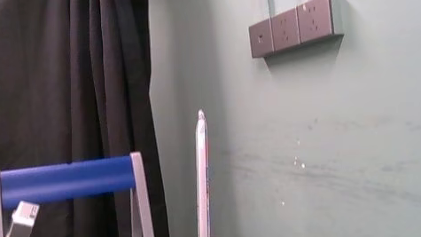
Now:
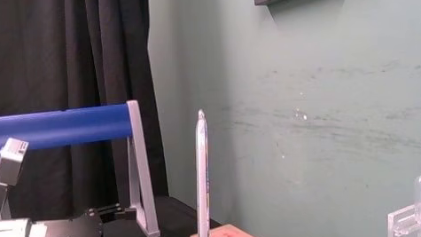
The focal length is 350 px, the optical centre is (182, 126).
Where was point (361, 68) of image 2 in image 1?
[354, 121]
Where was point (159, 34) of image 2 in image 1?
[161, 79]
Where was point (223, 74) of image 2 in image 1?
[223, 120]
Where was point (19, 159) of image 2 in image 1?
[31, 223]
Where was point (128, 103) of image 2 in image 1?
[132, 155]
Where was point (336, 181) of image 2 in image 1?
[336, 230]
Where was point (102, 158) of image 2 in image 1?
[103, 202]
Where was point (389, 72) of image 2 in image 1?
[381, 126]
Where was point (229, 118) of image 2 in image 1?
[229, 163]
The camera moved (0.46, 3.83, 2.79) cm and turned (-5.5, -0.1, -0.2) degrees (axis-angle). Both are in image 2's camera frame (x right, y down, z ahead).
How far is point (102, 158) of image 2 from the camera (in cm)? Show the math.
In image 1: (103, 202)
Lens distortion: small
With the camera's turn undone = (103, 202) rotated by (5.5, 0.1, 0.2) degrees = (105, 167)
Disparity in y = 167 - 158 = 9 px, too small to triangulate
Depth by eye: about 123.1 cm
